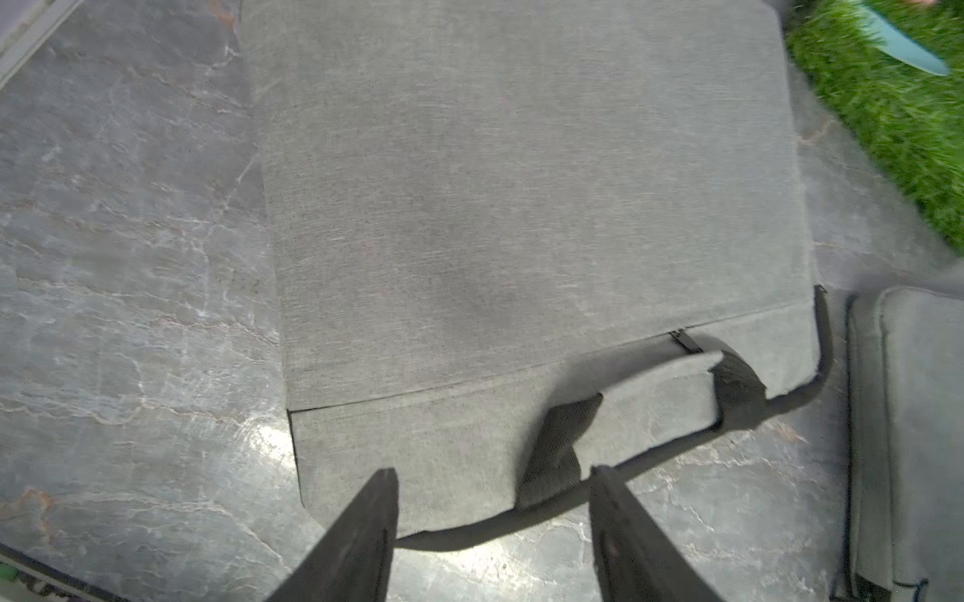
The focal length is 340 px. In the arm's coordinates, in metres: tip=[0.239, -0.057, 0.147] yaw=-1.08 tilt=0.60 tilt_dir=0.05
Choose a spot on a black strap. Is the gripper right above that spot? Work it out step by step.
Black strap: at (741, 392)
Where the gripper would land: (437, 411)
Offset right in the picture: about 0.203 m
Offset up in the picture: about -0.001 m
Picture right, in the arm's axes = (cos(yaw), sin(yaw)) = (cos(-1.08), sin(-1.08)) = (0.471, -0.882)
Picture up, in the arm's axes = (-sin(yaw), cos(yaw)) = (0.882, 0.471)
Move = offset right * picture right + offset up * picture up = 0.203 * (0.471, -0.882) + (-0.001) * (0.882, 0.471) = (0.095, -0.180) m
Target = tip + move = (0.239, -0.057) + (0.095, -0.180) = (0.334, -0.237) m
Distance to move = sqrt(0.095^2 + (-0.180)^2) = 0.204 m
Lined up (within 0.02 m)? 0.204 >= 0.02, so no
